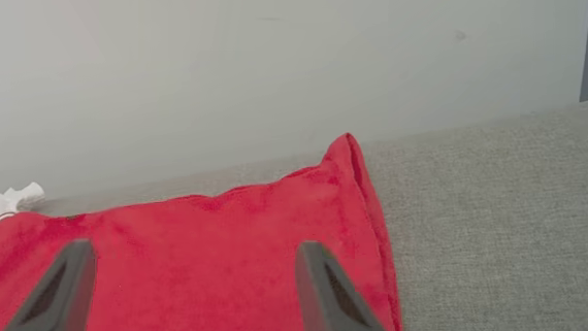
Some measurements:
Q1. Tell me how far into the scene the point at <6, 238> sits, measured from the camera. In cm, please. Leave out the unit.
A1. 34.1

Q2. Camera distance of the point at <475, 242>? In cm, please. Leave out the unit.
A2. 27.3

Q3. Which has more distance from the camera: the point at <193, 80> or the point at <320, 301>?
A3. point at <193, 80>

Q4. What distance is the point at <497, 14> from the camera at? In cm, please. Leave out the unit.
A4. 47.4

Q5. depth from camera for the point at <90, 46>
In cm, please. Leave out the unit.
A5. 49.7

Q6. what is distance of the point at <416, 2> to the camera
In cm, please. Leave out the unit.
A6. 46.7

